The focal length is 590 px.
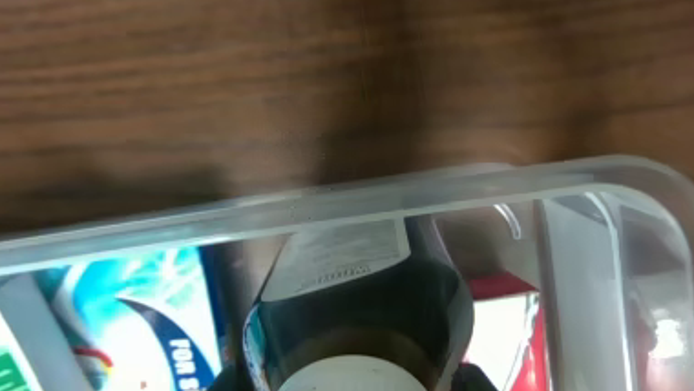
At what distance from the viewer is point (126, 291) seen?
19.9 centimetres

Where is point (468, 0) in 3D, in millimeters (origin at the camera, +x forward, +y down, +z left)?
(210, -69, -43)

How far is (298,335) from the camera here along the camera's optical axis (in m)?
0.103

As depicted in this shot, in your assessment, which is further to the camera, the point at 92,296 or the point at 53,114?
the point at 53,114

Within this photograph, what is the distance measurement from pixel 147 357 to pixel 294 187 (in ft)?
0.257

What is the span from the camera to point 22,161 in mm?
226

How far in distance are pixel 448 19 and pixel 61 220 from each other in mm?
164

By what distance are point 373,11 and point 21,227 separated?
0.158m

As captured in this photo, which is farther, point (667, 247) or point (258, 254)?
point (258, 254)

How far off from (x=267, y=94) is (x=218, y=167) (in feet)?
0.108

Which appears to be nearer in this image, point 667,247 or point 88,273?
point 667,247

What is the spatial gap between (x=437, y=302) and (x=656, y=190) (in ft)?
0.172

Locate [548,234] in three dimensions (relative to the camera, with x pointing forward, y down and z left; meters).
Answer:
(0.219, 0.015, -0.075)

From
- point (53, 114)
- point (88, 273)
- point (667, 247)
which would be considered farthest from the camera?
point (53, 114)

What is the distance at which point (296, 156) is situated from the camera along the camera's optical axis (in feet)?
0.724

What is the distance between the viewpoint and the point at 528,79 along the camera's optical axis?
0.213m

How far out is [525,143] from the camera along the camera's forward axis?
0.709 ft

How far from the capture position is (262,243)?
22.3 centimetres

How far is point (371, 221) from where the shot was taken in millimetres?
145

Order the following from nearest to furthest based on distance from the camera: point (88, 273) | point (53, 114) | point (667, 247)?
point (667, 247) < point (88, 273) < point (53, 114)

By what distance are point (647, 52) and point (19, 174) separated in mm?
237

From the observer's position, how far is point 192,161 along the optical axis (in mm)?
223

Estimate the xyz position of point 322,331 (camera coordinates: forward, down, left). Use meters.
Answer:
(0.101, 0.023, 0.004)
